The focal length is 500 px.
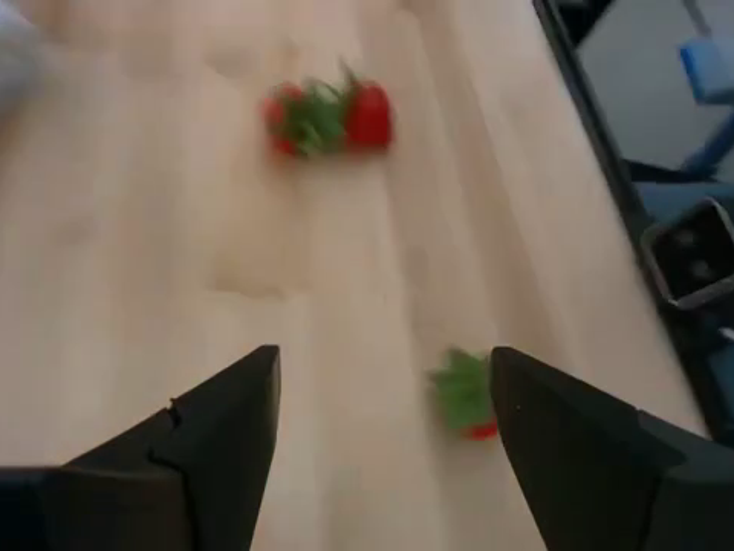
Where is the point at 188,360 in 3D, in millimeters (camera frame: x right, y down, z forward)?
(-73, 34, 197)

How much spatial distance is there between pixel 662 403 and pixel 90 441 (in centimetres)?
25.5

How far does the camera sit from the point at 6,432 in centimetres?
17.0

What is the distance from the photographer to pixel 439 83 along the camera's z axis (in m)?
0.31

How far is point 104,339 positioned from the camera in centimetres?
19.2

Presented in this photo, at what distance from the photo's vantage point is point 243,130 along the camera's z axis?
0.25m

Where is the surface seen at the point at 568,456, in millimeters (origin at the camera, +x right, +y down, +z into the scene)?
(31, 28, 78)

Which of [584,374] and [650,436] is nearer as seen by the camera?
[650,436]

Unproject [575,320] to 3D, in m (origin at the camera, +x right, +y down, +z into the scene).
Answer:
(0.105, 0.023, 0.254)

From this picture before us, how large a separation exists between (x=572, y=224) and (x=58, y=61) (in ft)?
0.94

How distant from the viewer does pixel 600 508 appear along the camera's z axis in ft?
0.23

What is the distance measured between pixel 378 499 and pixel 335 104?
17.9 centimetres

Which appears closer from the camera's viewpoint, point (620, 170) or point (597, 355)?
point (597, 355)

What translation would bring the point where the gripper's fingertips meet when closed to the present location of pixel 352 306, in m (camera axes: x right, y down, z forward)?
(-0.011, -0.006, 0.116)

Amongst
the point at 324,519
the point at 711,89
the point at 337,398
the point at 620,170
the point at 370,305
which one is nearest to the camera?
the point at 324,519

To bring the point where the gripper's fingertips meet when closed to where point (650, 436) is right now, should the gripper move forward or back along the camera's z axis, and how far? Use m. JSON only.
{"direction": "back", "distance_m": 0.043}

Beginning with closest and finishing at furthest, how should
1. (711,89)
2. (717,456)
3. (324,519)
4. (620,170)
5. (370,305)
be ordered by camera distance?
(717,456)
(324,519)
(370,305)
(620,170)
(711,89)

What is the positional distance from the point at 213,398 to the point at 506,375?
56mm

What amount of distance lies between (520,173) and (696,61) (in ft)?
1.38

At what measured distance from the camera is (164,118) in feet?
0.80

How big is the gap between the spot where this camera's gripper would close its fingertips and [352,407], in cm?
10.3

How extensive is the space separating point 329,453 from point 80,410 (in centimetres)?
9.6

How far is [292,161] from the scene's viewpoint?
253 mm

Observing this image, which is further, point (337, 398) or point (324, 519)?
point (337, 398)

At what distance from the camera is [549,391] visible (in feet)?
0.27

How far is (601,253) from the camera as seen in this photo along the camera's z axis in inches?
10.98

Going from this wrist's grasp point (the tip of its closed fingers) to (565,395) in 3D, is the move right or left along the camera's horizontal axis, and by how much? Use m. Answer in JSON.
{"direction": "right", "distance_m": 0.027}
